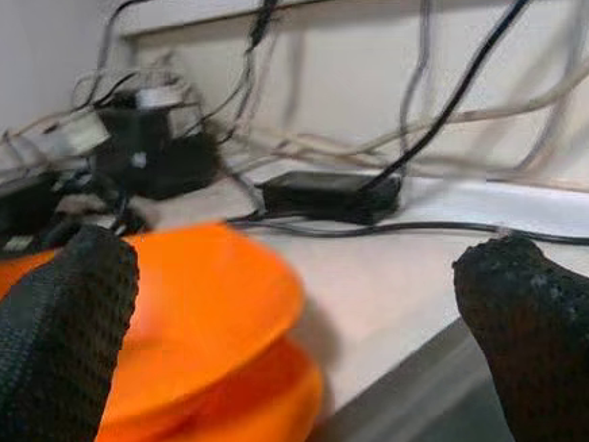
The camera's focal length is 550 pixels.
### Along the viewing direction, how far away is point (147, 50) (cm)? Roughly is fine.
Close to 79 cm.

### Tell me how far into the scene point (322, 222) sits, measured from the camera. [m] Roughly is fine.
0.50 m from the camera.

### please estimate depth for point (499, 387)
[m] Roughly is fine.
The depth is 0.09 m.

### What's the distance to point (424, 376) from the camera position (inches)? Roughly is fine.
About 11 in.

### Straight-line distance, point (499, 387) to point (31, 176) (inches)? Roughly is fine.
Best guess: 20 in.

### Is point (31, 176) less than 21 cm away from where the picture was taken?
No

